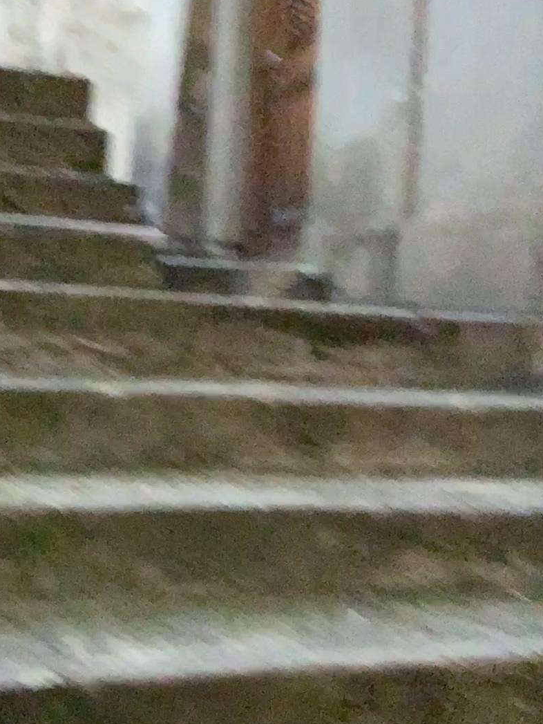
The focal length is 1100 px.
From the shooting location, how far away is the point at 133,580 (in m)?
1.67

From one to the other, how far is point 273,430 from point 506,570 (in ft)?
1.56

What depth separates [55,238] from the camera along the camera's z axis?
2435 mm

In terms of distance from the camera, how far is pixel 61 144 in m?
3.02

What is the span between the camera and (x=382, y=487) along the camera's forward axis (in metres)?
1.94

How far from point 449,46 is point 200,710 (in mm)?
2462

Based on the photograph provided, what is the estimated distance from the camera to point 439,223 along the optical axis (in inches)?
128

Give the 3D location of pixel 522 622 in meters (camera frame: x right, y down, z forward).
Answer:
(0.40, 0.42, 1.80)

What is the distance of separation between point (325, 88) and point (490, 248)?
3.41ft

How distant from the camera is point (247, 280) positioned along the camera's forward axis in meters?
2.45

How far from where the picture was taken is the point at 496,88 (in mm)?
3081

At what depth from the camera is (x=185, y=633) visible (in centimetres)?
150

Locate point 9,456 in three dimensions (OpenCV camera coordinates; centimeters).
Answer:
(-41, 15, 169)

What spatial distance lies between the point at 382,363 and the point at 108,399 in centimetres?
67

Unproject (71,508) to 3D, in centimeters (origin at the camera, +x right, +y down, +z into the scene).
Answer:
(-31, 22, 168)

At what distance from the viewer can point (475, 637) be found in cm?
168
